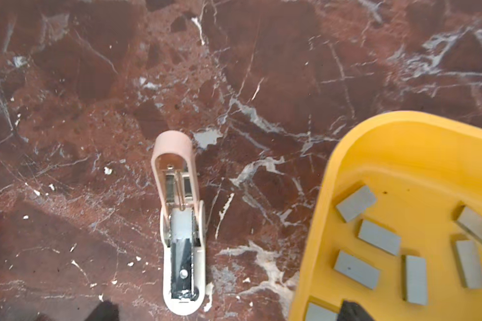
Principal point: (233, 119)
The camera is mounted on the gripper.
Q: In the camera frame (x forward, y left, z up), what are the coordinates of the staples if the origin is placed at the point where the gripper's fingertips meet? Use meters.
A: 0.118, -0.124, -0.041
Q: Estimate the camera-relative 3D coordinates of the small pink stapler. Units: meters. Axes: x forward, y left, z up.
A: 0.216, 0.028, -0.065
